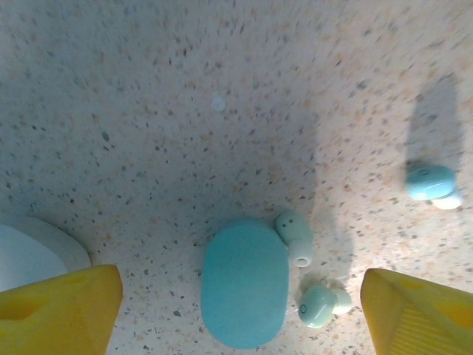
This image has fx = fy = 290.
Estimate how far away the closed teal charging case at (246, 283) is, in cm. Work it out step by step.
Actual size ≈ 4.0 cm
Endpoints: (201, 283), (288, 283)
Size in pixels = 288 − 201 = 87 px
Depth = focal length × actual size ÷ size in pixels = 290 × 4.0 ÷ 87 = 13.3 cm
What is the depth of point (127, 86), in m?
0.153
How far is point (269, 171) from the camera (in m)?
0.150
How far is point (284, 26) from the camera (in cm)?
14.5
